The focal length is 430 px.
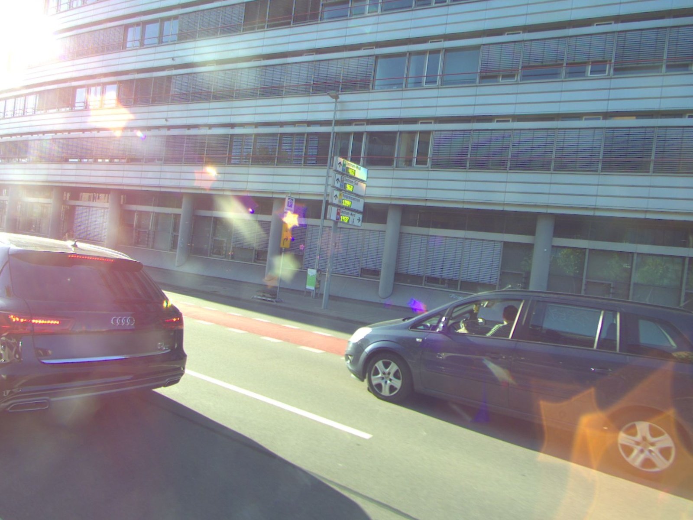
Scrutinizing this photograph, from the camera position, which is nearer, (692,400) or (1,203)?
(692,400)

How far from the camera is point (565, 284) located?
54.8 feet

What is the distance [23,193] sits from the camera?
3199 cm

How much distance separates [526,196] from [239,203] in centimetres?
1424

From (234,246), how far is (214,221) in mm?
2105

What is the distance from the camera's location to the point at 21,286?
3003mm

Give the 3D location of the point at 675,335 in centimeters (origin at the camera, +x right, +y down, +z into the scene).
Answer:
(381, 84, 504)

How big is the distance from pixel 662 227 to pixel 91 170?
29.2 m

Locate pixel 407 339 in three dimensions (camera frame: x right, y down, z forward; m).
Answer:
(0.75, 0.96, 5.32)

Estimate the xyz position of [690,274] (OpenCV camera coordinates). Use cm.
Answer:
(1212, 52, 1540)

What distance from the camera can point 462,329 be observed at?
17.9 ft

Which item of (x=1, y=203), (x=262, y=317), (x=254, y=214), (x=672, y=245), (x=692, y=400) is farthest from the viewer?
(x=1, y=203)

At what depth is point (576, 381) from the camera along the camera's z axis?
14.4ft

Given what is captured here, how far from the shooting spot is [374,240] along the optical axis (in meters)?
19.6

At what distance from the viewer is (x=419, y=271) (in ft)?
61.4

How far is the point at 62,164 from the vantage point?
89.7 ft

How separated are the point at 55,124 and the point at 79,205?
5.29m

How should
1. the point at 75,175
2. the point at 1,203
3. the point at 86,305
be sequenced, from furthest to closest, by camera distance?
the point at 1,203 > the point at 75,175 > the point at 86,305

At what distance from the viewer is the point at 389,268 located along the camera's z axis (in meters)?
18.6

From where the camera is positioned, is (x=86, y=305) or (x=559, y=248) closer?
(x=86, y=305)

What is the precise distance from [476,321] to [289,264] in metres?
16.0

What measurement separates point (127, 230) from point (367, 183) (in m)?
16.6
